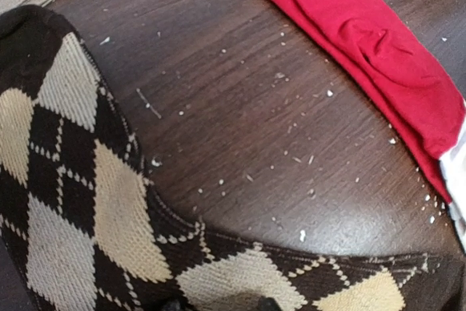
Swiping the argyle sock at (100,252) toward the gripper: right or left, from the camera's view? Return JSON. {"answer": "right"}
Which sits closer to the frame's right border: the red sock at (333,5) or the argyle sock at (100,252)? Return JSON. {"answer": "the red sock"}
